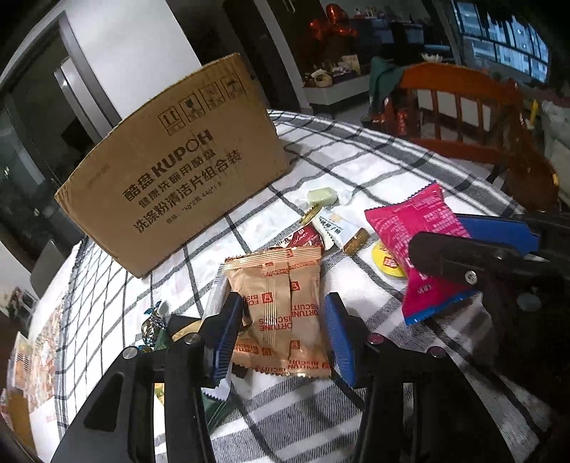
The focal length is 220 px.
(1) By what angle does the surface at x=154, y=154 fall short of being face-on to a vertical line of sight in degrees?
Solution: ~90°.
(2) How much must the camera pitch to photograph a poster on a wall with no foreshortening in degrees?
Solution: ~44°.
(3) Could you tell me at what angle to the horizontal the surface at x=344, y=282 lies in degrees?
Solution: ~0°.
